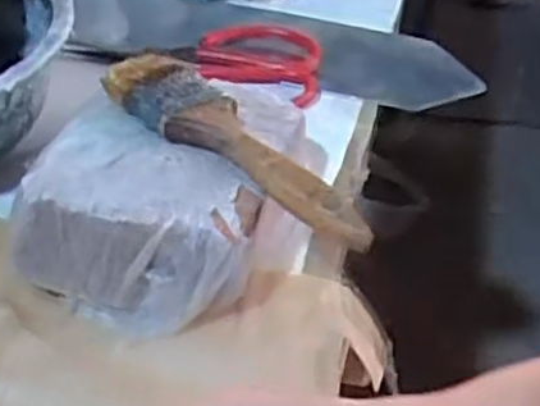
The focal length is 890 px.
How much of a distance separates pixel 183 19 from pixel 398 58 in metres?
0.20

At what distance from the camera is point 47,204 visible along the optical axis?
1.357 ft

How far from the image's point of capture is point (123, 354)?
420 millimetres

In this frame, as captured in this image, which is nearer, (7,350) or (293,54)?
(7,350)

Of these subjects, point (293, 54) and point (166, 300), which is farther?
point (293, 54)

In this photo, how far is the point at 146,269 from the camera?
41.4 cm

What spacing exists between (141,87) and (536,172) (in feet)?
4.75

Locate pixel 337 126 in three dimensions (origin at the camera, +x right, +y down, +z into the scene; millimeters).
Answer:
(45, -51, 596)

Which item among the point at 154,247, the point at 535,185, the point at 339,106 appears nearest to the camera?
the point at 154,247

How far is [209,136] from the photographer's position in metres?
0.45

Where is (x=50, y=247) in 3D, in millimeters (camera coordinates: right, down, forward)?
(-104, 21, 421)

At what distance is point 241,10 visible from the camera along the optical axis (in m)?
0.72

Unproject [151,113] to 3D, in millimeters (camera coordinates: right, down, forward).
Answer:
(-60, -45, 454)

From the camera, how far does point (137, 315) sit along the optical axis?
0.43 metres

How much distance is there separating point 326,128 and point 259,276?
153 mm

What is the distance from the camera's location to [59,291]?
1.417ft

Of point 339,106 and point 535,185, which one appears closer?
point 339,106

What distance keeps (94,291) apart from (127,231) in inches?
1.64

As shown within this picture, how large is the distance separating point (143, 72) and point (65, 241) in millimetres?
108

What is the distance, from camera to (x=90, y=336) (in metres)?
0.43

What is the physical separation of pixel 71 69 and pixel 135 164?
235mm

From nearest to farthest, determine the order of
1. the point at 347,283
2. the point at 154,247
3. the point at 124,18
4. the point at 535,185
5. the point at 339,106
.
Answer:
1. the point at 154,247
2. the point at 347,283
3. the point at 339,106
4. the point at 124,18
5. the point at 535,185

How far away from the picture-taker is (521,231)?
5.427 feet
